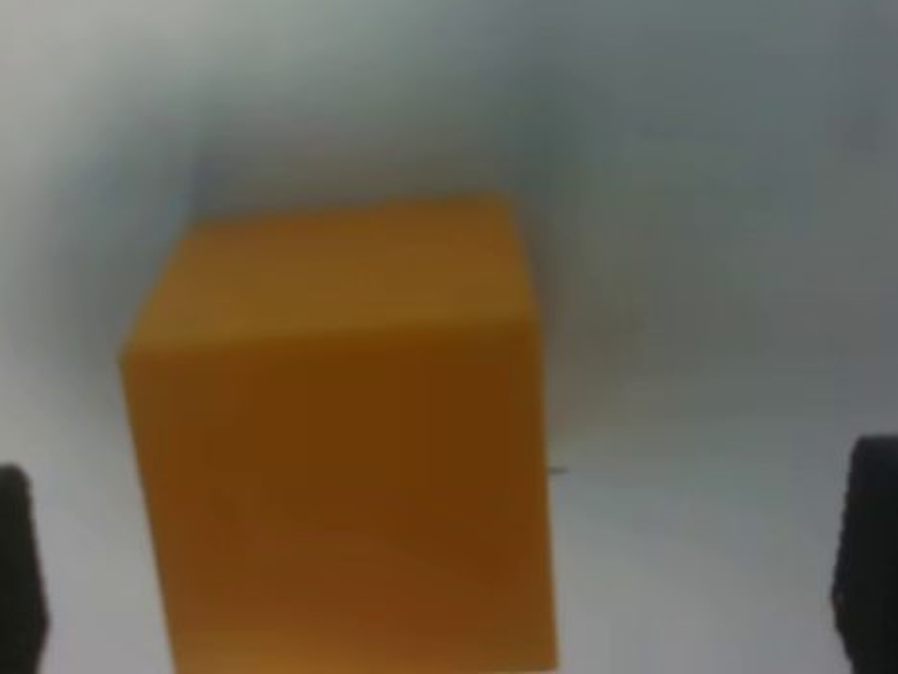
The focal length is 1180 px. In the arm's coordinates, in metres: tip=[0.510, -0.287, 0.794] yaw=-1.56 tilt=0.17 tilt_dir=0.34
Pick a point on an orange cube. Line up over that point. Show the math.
Orange cube: at (349, 423)
Spot straight below the gripper: (413, 504)
Gap right in the picture ≈ -0.007 m
Gap up in the picture ≈ 0.009 m
Picture right, in the arm's axes = (cos(yaw), sin(yaw)) = (cos(-1.56), sin(-1.56)) = (0.011, -1.000)
Picture up, in the arm's axes = (-sin(yaw), cos(yaw)) = (1.000, 0.011)
Move = gap right × picture right + gap up × picture up = -0.007 × (0.011, -1.000) + 0.009 × (1.000, 0.011) = (0.009, 0.007) m
New position = tip + move = (0.510, -0.287) + (0.009, 0.007) = (0.519, -0.280) m
Distance to move = √(0.009² + 0.007²) = 0.011 m
Lined up before moving (within 0.02 m)? 0.011 < 0.02, so yes
